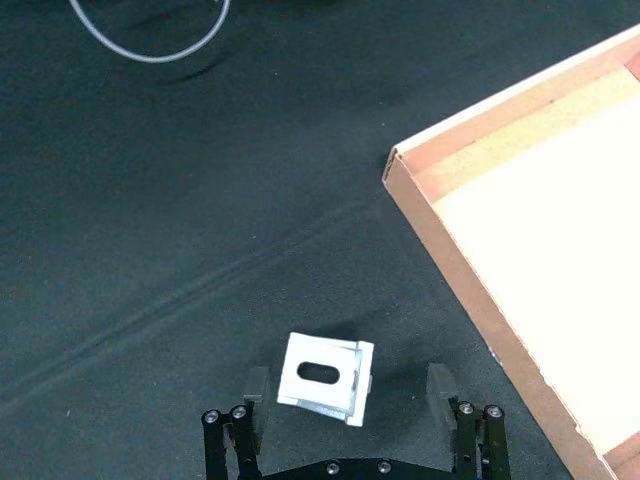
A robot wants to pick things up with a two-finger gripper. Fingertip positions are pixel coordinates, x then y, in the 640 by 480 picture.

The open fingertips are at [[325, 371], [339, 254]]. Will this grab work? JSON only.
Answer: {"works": false, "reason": "slips"}

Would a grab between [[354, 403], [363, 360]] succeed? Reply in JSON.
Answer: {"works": false, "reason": "too_narrow"}

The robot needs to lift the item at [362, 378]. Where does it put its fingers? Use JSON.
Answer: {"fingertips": [[325, 443], [337, 316]]}

